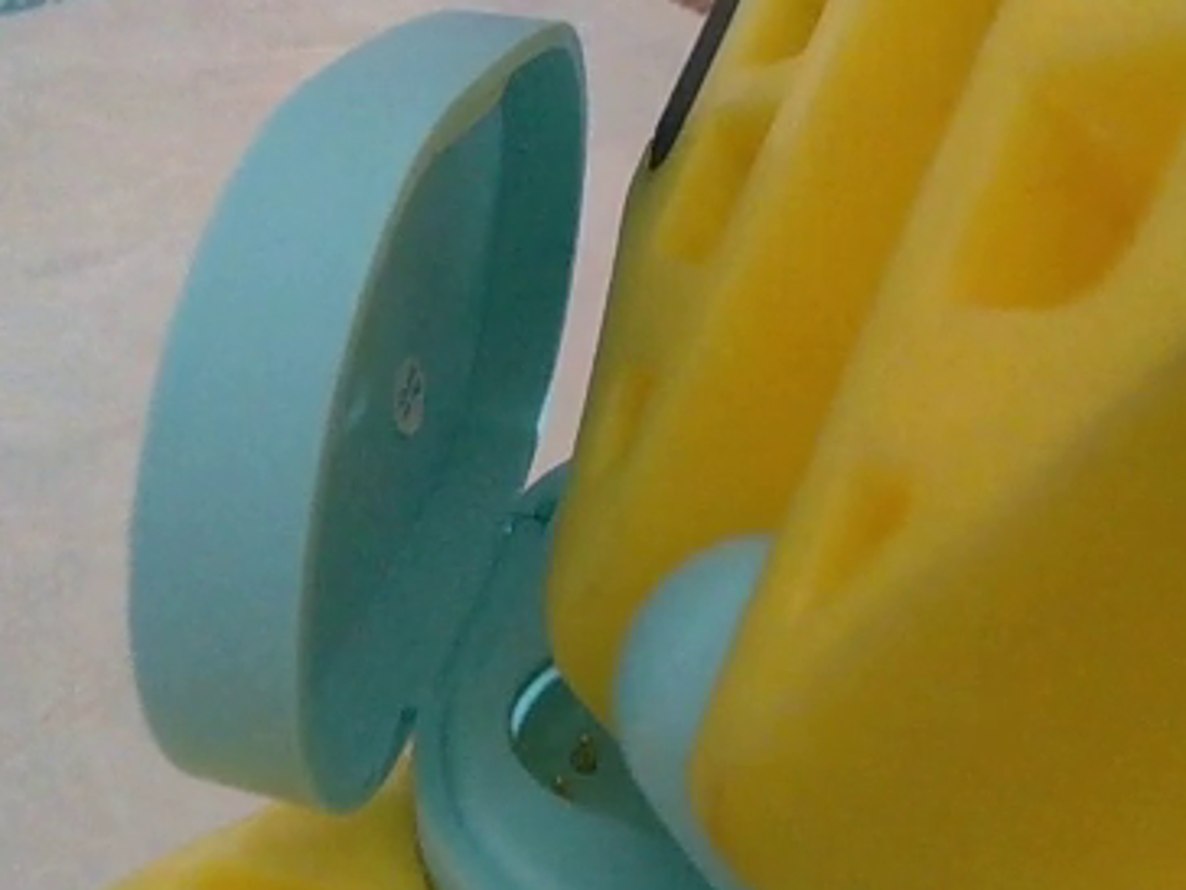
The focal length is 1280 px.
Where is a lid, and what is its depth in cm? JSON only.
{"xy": [382, 239], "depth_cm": 6.4}
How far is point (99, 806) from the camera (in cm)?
31.8
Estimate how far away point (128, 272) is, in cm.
47.9
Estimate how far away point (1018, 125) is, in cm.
4.7
